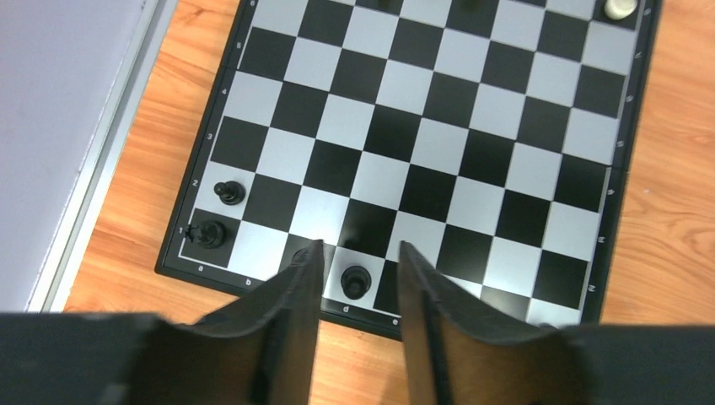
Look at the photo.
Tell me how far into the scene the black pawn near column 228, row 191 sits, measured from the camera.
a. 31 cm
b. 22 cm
b
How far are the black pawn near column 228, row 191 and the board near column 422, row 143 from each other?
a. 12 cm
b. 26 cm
a
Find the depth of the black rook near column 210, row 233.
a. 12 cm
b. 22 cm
b
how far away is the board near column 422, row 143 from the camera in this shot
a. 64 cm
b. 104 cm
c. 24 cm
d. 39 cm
c
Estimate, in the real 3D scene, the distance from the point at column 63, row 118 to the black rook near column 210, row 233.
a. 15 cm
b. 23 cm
a
